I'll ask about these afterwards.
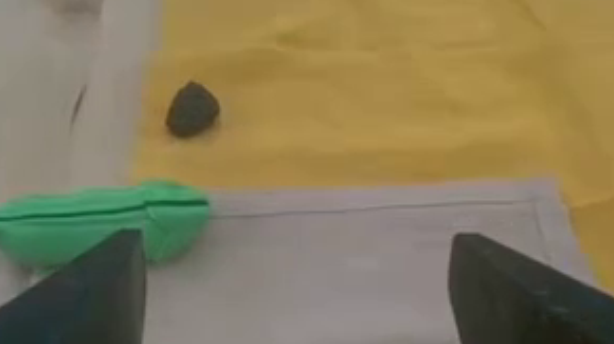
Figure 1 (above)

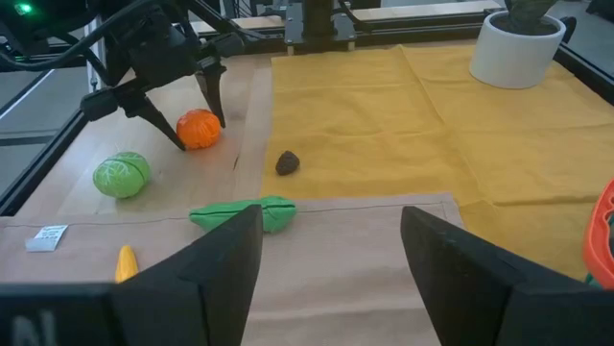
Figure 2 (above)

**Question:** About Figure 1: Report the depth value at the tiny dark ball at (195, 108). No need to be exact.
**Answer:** ~0.34 m

